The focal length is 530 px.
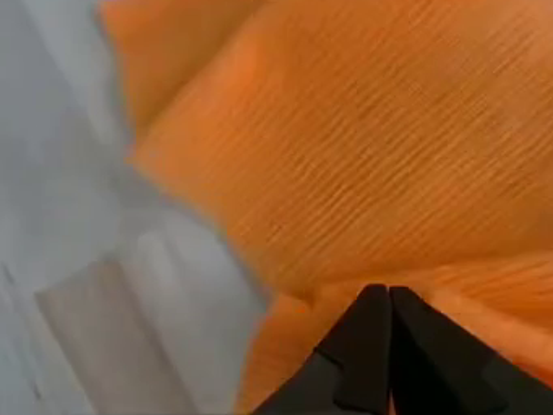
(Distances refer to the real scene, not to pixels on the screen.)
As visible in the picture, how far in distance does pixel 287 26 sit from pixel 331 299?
0.213 ft

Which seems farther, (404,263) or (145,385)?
(145,385)

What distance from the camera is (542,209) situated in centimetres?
11.3

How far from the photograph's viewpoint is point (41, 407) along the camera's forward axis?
0.167 m

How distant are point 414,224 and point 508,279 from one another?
24 millimetres

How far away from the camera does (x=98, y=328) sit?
16.0 cm

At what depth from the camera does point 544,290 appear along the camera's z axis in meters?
0.111

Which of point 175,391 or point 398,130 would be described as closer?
point 398,130

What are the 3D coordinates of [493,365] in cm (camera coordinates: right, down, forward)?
(2.9, 2.1, 6.7)

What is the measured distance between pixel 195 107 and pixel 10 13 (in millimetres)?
69

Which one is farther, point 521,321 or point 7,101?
point 7,101

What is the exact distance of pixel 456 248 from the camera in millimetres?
116

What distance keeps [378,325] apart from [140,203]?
90mm

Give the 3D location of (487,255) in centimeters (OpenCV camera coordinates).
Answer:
(4.9, 1.1, 11.6)

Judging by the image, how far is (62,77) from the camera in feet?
0.511

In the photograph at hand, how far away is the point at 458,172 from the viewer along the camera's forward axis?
11.5cm

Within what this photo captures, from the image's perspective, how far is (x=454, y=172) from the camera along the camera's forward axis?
0.115 m

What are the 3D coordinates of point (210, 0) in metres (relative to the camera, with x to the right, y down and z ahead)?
(-0.016, -0.051, 0.133)

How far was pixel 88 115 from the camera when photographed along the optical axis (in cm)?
15.4

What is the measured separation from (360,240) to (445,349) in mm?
49

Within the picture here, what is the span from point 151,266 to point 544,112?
4.34 inches
